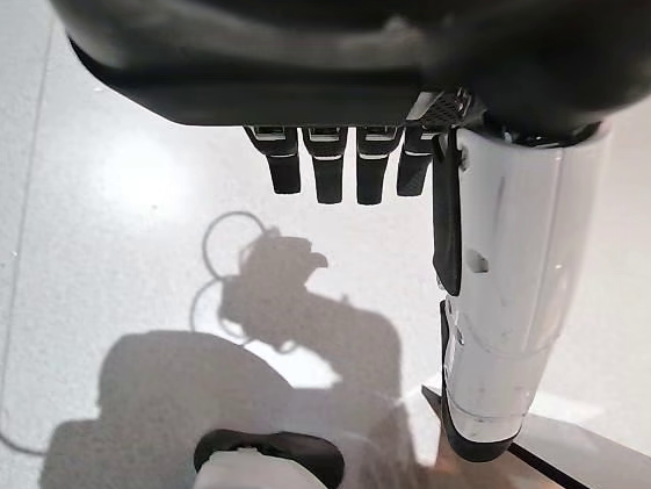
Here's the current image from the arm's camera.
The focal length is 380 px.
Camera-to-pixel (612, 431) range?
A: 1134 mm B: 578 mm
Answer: B
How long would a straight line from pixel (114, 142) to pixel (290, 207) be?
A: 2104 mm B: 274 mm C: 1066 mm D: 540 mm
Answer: B
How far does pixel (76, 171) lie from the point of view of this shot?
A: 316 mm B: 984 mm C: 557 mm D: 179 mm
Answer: C
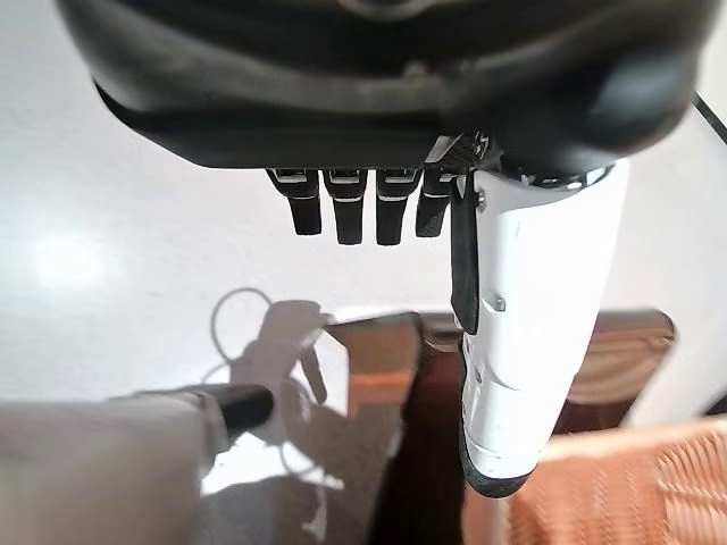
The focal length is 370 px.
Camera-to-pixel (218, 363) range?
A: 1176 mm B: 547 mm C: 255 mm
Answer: B
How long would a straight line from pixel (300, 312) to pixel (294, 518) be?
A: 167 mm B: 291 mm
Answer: B
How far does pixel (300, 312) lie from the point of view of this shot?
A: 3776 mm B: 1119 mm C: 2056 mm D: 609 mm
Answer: D
